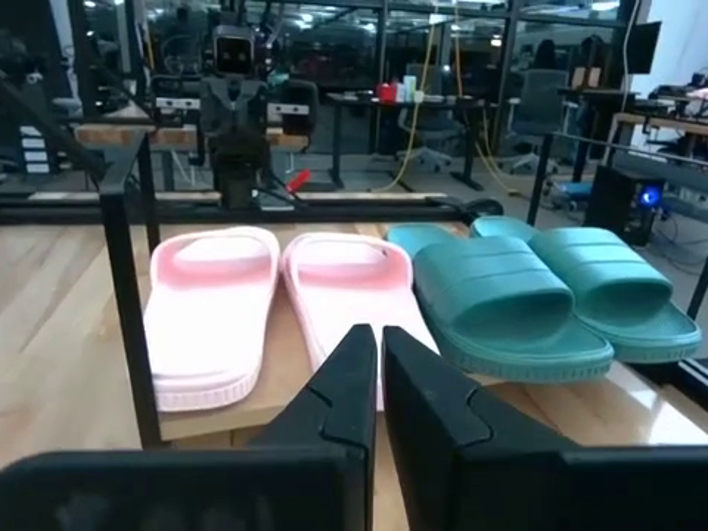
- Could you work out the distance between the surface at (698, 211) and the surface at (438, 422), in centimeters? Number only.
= 384.2
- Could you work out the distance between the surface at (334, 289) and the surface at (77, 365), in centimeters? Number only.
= 21.9
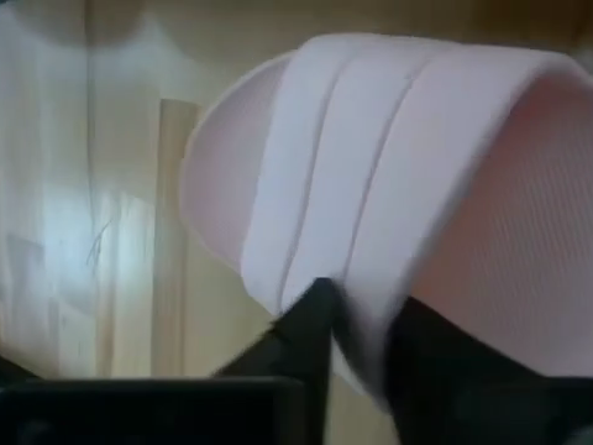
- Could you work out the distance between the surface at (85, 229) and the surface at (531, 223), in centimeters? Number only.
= 22.6
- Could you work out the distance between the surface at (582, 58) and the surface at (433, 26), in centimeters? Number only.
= 4.8
